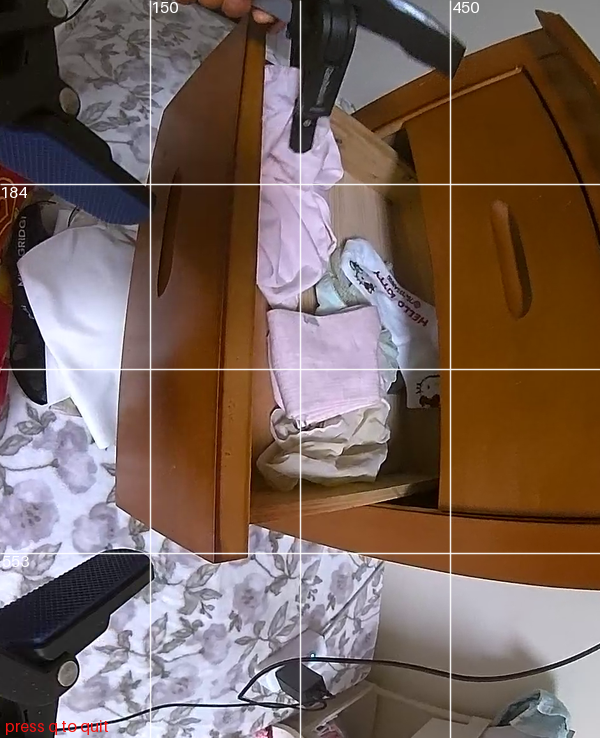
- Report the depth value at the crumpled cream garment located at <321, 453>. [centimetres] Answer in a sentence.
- It's about 28.4 centimeters away.
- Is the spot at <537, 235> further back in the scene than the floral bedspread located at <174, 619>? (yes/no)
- no
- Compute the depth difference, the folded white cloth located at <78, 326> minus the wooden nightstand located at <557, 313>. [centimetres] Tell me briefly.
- Roughly 5.5 centimeters farther from the camera.
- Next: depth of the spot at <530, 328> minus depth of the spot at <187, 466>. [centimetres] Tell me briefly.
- 6.9 centimeters behind.
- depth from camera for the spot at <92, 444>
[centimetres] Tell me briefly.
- Roughly 35.2 centimeters.
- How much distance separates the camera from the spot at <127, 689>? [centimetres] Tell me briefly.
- Roughly 31.4 centimeters from the viewpoint.
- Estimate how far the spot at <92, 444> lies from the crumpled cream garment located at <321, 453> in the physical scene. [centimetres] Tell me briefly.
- Around 23.6 centimeters.
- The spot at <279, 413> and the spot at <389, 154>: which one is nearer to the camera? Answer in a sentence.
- It looks like the spot at <279, 413> is nearer.
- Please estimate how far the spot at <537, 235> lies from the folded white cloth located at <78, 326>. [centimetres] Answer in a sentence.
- I'd say 36.7 centimeters.
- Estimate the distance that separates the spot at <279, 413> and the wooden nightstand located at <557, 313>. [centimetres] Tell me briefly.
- About 22.4 centimeters.
